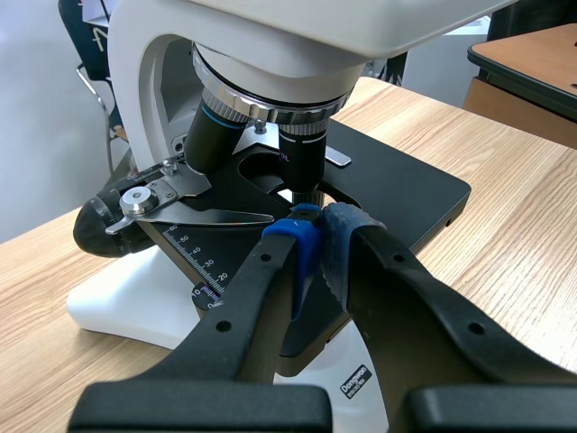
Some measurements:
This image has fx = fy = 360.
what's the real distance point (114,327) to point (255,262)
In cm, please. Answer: 26.5 cm.
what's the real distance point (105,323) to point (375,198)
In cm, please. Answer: 25.6 cm.
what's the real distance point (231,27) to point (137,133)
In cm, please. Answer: 13.3 cm.
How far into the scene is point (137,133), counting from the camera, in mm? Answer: 217 mm.
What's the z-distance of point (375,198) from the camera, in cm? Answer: 18.2 cm.
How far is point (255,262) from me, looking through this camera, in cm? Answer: 9.3 cm.
